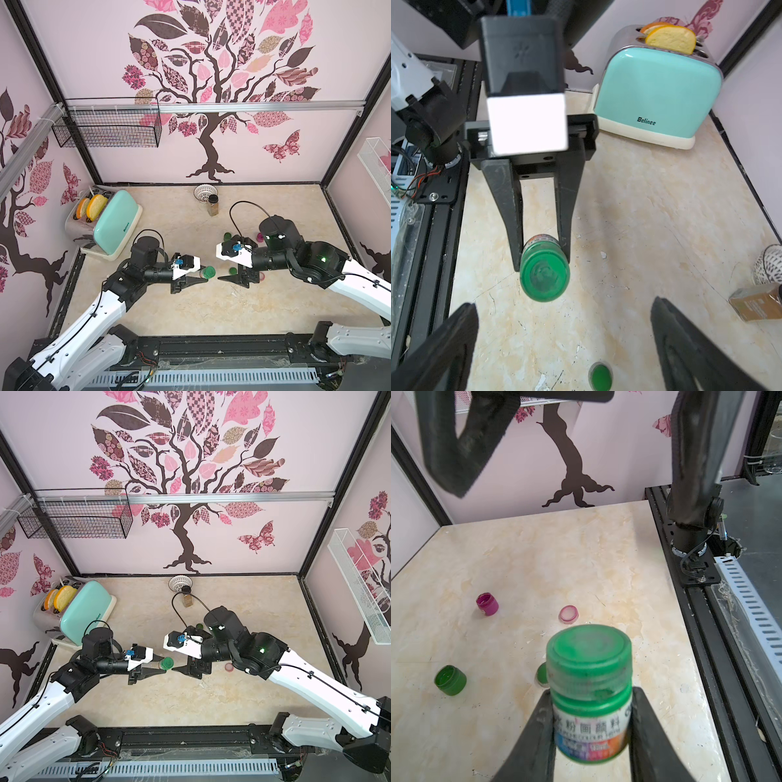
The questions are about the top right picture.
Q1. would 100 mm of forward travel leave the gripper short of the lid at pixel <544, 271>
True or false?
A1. false

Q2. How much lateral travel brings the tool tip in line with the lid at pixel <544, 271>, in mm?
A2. left by 14 mm

